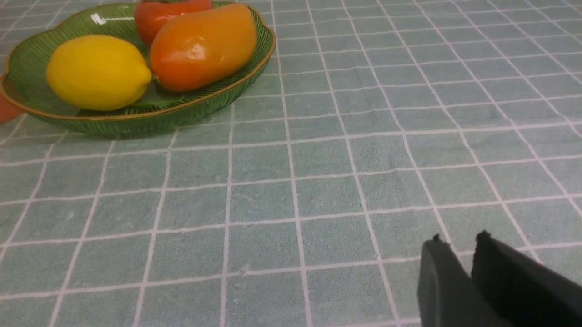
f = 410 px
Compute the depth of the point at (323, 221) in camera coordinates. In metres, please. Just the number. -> 0.28
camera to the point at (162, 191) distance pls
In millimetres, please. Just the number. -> 301
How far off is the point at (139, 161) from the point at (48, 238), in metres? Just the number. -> 0.08
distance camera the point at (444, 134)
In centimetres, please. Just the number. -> 34
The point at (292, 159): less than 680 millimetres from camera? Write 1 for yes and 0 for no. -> 1
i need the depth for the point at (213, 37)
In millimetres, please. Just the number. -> 366
